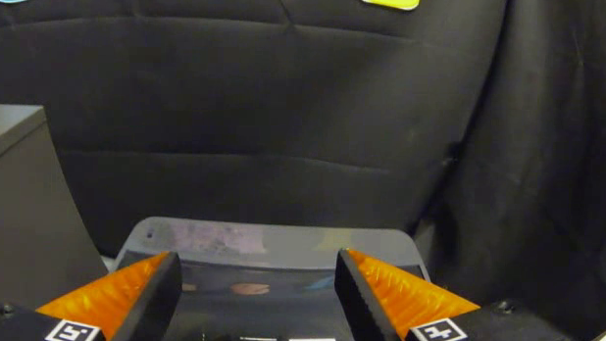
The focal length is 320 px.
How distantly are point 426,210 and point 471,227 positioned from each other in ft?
0.607

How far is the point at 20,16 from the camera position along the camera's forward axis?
0.421 metres

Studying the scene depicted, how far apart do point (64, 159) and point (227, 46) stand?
1.784 feet

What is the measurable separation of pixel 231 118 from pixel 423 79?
1.569ft

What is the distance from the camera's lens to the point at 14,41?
45.2 centimetres

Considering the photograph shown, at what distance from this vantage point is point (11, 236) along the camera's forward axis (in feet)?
0.582

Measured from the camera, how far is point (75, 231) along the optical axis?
29.1cm

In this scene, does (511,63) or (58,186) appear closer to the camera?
(58,186)

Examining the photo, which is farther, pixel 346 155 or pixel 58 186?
pixel 346 155

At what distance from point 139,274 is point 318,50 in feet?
2.066

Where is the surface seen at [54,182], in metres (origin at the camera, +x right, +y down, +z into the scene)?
(-0.246, 0.024, 0.252)

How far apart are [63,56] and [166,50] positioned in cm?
25.1

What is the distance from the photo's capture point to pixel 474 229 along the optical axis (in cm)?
89.2

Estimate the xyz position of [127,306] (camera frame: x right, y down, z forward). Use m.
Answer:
(-0.060, 0.059, 0.094)

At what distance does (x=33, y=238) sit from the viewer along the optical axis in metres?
0.211

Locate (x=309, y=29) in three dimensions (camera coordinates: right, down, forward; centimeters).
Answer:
(2.0, -33.1, 60.6)

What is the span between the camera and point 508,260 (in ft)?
2.524

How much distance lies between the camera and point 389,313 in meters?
0.102

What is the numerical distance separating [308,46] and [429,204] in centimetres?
71.6

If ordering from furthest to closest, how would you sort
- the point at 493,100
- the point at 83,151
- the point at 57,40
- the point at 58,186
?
the point at 493,100 > the point at 83,151 > the point at 57,40 > the point at 58,186

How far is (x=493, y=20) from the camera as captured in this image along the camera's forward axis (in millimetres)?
661

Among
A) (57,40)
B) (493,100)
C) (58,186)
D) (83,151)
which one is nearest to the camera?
(58,186)

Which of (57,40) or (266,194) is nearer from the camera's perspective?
(57,40)
